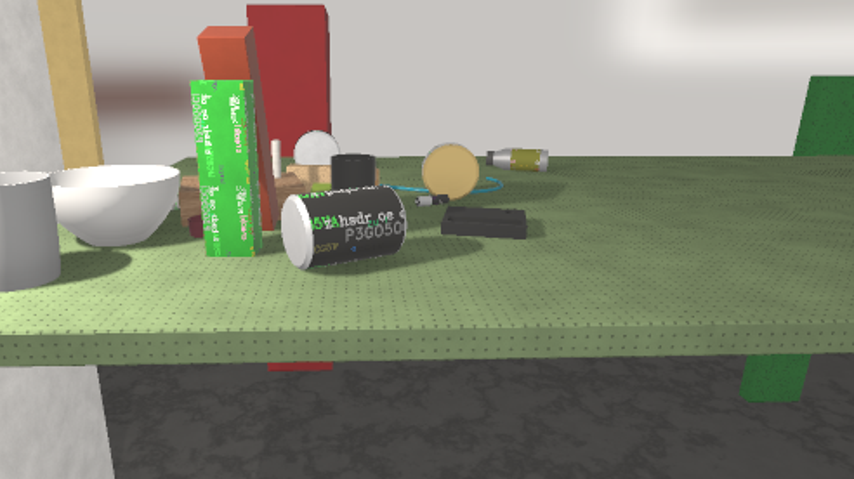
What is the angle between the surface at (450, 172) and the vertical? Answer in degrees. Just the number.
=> 0
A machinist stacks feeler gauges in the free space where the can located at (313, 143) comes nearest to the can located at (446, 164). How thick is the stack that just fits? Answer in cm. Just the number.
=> 21.3
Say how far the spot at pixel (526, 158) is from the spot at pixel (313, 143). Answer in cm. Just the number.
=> 41.5
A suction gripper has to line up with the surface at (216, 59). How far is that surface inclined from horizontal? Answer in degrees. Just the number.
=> 70
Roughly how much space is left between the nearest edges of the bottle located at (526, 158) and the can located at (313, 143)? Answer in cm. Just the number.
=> 29.6
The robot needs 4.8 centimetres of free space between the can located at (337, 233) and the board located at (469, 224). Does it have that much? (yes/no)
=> yes
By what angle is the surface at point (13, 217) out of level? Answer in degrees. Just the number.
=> 89
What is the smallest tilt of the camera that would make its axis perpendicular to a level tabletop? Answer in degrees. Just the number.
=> 74
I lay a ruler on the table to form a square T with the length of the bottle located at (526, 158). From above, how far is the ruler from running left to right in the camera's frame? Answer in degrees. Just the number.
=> 79
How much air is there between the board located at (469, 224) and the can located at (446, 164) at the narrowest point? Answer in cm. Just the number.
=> 10.4
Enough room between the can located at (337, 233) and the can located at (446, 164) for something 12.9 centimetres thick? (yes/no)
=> yes
